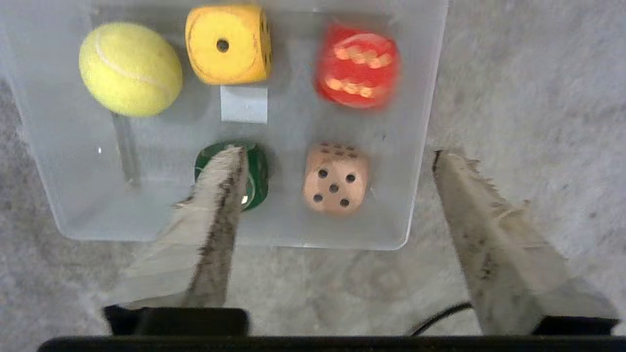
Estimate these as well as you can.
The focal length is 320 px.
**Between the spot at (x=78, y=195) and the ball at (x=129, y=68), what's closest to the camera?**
ball at (x=129, y=68)

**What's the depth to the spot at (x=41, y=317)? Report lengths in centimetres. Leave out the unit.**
38

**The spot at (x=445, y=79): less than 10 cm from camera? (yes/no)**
no

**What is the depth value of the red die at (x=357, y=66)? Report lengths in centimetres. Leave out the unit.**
22

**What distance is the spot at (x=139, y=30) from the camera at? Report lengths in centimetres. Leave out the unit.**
23

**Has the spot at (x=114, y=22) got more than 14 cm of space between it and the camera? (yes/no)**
yes

